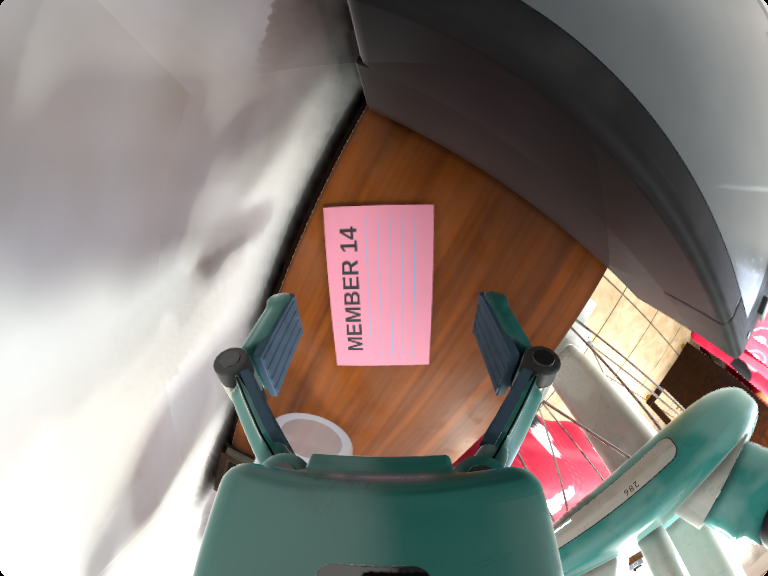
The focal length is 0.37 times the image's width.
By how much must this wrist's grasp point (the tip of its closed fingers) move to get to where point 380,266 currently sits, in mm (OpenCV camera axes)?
(-4, -29, 68)

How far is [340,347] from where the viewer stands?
0.227 meters

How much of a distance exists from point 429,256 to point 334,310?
0.082 m

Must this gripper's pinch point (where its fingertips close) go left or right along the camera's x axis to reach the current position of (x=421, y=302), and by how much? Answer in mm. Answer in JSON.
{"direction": "right", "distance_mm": 27}

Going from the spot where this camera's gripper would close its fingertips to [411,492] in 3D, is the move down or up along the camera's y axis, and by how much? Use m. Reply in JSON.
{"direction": "down", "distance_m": 0.024}

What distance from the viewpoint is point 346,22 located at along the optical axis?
0.095m

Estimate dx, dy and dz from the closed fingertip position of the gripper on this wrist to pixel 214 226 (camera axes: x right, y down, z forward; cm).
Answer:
(-7.1, -3.9, -3.4)

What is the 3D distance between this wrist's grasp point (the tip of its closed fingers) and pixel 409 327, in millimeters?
87

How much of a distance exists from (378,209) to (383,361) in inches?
4.73

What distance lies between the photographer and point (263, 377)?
0.337ft

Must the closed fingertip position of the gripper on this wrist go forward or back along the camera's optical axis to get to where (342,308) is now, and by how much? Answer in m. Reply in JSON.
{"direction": "forward", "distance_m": 0.080}

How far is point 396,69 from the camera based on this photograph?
88mm

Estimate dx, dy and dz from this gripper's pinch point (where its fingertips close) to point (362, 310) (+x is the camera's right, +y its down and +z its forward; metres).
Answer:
(-0.018, 0.003, 0.080)

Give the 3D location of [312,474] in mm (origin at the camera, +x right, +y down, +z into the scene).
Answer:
(-15, 39, 50)

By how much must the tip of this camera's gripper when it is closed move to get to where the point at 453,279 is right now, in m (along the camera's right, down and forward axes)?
(0.050, -0.020, 0.073)

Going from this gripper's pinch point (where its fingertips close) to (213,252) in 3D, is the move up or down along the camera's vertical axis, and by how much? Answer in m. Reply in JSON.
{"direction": "up", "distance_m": 0.030}

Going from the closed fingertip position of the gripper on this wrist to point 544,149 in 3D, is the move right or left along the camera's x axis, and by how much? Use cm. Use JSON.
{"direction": "right", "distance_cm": 6.0}

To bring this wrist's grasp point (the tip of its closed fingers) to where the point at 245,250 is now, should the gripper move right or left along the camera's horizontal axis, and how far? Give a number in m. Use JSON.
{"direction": "left", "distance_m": 0.080}

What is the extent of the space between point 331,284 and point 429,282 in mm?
72

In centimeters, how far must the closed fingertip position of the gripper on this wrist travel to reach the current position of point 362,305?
8.0
